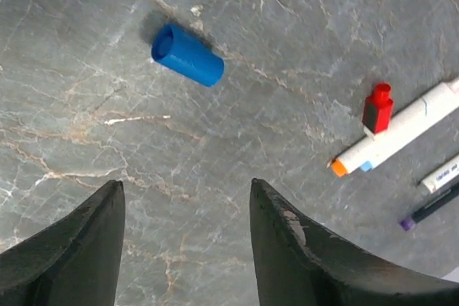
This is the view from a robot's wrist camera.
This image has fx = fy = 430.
From the camera's view, which side of the blue cap @ (x=188, y=57) faces away from the red cap @ (x=378, y=108), right or left, so a sideways reach there won't hit the red cap @ (x=378, y=108)?

left

Suppose a person claims the blue cap @ (x=188, y=57) is farther from the lens than the red cap @ (x=378, y=108). Is that person wrong or right?

wrong

If a scanner read the photo column by column starting from the left, which would it reach first: the blue cap @ (x=188, y=57) or the red cap @ (x=378, y=108)?

the blue cap

In top-left-origin pixel coordinates, would checking whether the y of the red cap @ (x=378, y=108) is below the y of the blue cap @ (x=188, y=57) numerically return true?

no

In 'the blue cap @ (x=188, y=57) is ___ the camera than the red cap @ (x=378, y=108)', which phrase, closer to or farther from, would make the sentence right?

closer to

